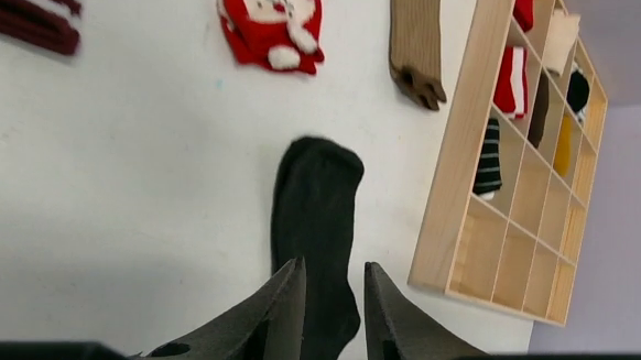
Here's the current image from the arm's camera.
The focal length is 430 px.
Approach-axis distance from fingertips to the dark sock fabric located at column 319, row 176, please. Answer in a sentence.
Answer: The gripper's remaining advance to be level with the dark sock fabric located at column 319, row 176 is 179 millimeters.
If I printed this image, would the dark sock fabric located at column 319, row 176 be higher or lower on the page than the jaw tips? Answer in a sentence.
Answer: In the image, the dark sock fabric located at column 319, row 176 appears higher than the jaw tips.
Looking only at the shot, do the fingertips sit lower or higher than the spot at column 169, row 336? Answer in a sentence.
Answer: The fingertips are higher in the shot.
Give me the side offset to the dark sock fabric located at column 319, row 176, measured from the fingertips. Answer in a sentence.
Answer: The lateral offset of the dark sock fabric located at column 319, row 176 from the gripper fingertips is 23 millimeters to the left.
